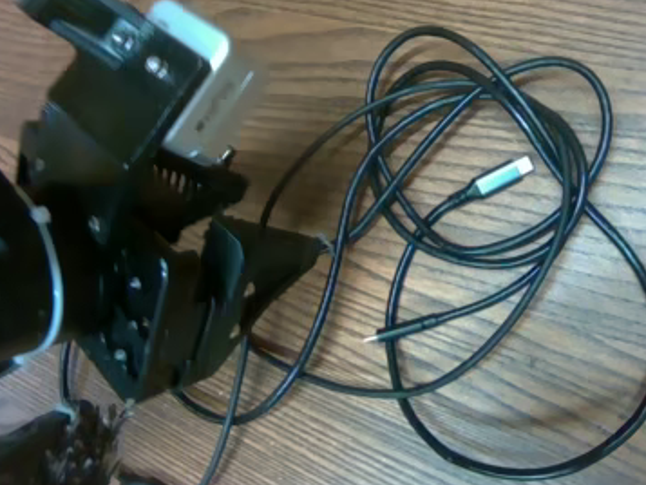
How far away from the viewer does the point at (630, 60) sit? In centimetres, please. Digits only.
25.3
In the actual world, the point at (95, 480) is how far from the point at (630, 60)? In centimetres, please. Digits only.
26.6
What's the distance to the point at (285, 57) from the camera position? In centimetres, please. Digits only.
34.4
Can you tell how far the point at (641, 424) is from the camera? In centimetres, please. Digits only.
23.9
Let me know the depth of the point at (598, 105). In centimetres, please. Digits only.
25.8
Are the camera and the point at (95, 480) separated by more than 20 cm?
No
